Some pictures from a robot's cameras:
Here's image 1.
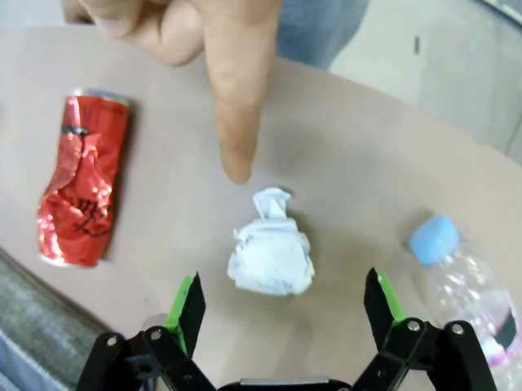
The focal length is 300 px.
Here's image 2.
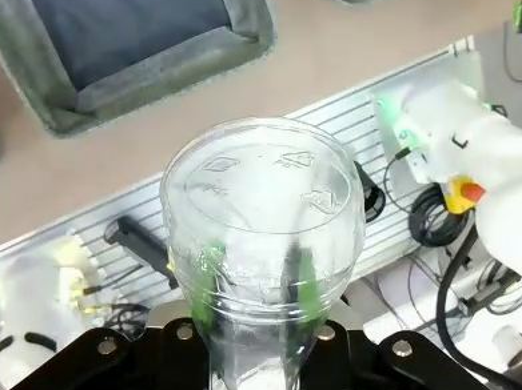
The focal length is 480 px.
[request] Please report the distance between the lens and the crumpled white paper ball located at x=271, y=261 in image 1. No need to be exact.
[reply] 7 in
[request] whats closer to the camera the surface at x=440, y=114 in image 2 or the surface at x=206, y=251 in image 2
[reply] The surface at x=206, y=251 in image 2
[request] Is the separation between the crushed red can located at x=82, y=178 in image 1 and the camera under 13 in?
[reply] Yes
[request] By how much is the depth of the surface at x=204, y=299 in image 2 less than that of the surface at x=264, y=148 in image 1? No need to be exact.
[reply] 4 in
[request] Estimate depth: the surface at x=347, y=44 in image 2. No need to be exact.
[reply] 24 in
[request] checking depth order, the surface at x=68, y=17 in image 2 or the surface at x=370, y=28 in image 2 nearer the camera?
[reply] The surface at x=68, y=17 in image 2
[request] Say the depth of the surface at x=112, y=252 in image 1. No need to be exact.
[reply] 9 in
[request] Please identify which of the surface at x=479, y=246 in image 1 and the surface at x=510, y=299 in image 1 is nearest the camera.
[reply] The surface at x=510, y=299 in image 1
